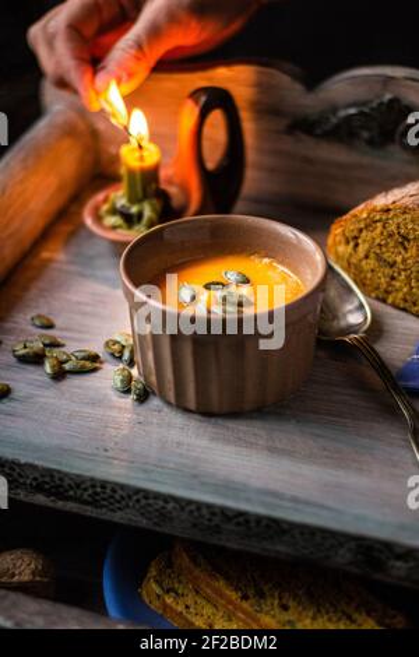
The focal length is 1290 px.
farther from camera (the loaf of pumpkin bread at (259, 594) vs the yellow candle at (140, 171)) - The yellow candle
width of the yellow candle at (140, 171) in scene - 20 mm
width (the ceramic ramekin at (224, 352)) - 92 mm
